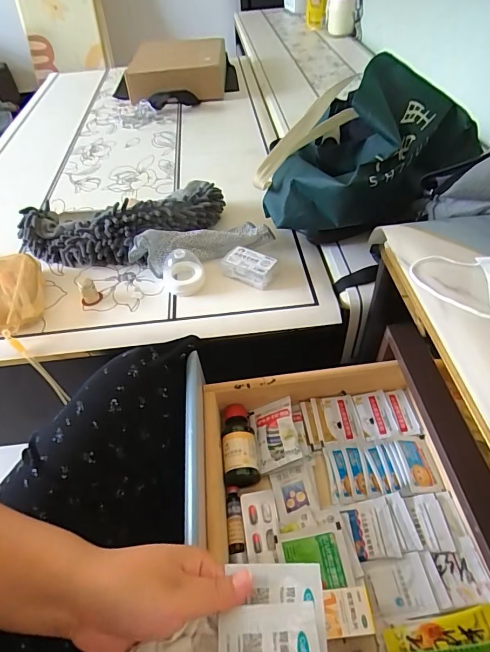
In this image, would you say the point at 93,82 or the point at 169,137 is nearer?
the point at 169,137

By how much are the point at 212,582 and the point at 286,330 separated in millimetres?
331

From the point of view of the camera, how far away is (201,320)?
21.36 inches

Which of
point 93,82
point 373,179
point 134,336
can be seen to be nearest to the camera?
point 373,179

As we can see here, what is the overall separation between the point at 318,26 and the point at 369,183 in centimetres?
162.1

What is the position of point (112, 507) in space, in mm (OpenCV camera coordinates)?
(-142, 194, 436)

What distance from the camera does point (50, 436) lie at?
44.8cm

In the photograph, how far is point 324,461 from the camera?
50.7cm

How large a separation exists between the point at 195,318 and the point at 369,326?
0.760 feet

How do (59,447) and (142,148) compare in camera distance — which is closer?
(59,447)

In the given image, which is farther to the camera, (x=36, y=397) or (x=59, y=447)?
(x=36, y=397)

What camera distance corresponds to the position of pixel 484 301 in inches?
13.70

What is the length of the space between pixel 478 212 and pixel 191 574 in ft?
1.471

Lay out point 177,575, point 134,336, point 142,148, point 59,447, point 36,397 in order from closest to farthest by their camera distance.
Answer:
point 177,575, point 59,447, point 134,336, point 36,397, point 142,148

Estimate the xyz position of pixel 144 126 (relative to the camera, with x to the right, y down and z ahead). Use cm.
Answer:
(-26.0, -51.5, 101.4)

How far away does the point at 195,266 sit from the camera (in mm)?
595

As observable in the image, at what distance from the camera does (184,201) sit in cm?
64.7

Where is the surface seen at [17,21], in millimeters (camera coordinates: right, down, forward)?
(-1088, -1459, 1864)

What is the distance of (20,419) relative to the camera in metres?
0.631

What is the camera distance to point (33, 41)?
1.995 m

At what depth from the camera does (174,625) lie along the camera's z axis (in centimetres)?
25.2

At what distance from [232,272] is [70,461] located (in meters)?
0.320

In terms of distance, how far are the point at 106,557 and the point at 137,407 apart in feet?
0.646
